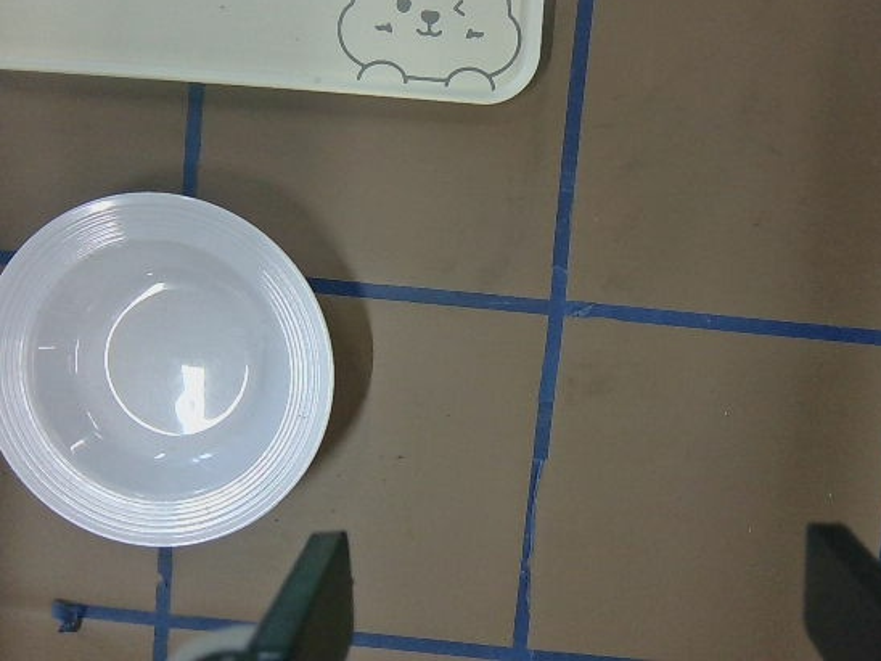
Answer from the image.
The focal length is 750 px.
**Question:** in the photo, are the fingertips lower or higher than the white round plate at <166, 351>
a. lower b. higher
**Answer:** a. lower

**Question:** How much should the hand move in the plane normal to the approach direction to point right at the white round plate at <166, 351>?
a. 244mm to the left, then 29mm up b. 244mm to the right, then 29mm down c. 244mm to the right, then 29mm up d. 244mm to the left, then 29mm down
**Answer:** d. 244mm to the left, then 29mm down

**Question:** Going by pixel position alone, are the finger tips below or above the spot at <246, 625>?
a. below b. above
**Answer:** b. above

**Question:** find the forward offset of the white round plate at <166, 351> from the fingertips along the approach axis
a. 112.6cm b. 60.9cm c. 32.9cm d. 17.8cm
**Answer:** c. 32.9cm

